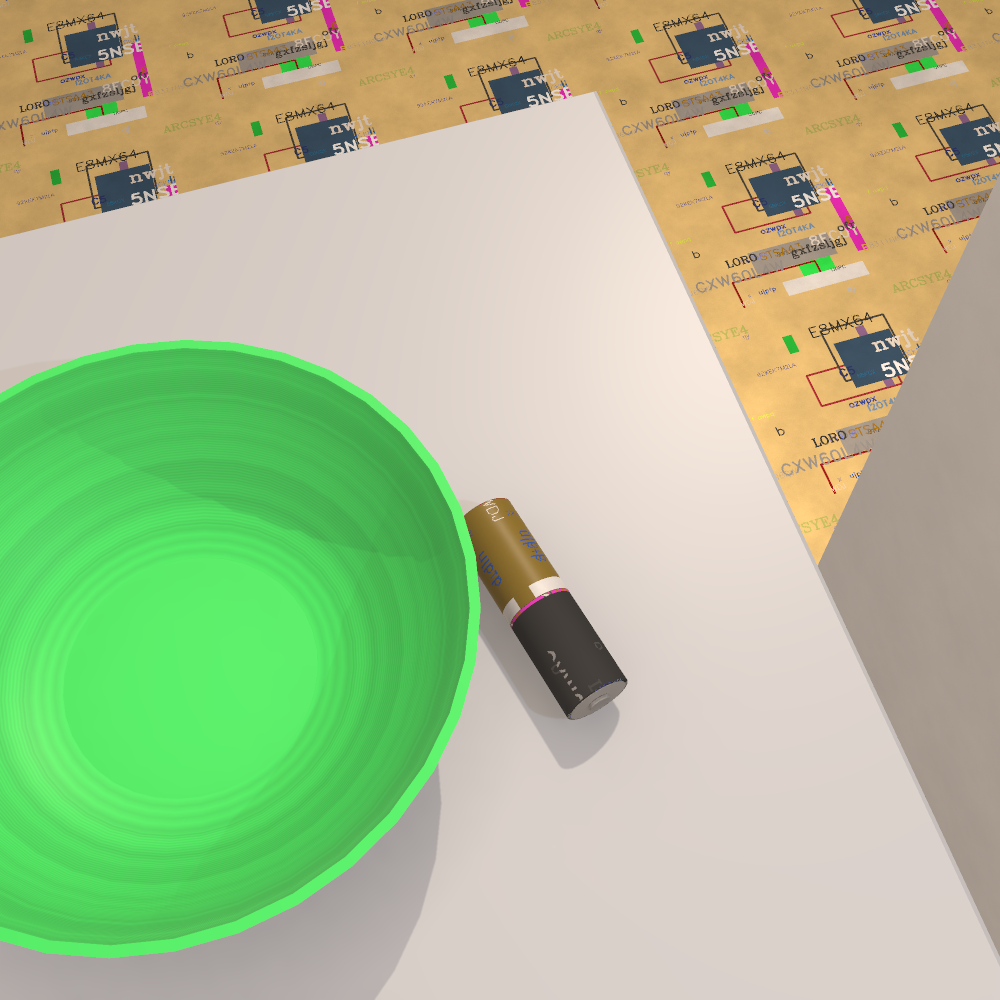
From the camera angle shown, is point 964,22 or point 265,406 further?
point 964,22

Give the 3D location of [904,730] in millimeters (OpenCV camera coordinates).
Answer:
(311, 177, 1010)

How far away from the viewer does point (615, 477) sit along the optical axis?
43.5 centimetres

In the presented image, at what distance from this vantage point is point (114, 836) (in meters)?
0.375

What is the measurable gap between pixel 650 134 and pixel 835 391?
0.440 m

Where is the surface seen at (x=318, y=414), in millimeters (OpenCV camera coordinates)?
(-56, -26, 403)

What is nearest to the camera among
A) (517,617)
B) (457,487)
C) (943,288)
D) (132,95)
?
(517,617)

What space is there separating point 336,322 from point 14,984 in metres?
0.235

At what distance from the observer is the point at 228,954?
367 mm

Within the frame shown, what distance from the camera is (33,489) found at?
408 millimetres

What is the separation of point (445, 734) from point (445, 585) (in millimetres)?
50

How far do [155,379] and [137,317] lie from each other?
72 millimetres

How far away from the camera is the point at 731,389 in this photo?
1.477 feet

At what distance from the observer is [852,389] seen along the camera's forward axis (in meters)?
1.521

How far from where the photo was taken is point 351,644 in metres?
0.403

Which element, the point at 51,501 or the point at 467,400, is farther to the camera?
the point at 467,400

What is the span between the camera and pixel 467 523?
16.04 inches

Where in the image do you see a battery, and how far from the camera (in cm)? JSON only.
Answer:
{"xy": [542, 611], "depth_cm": 39.1}
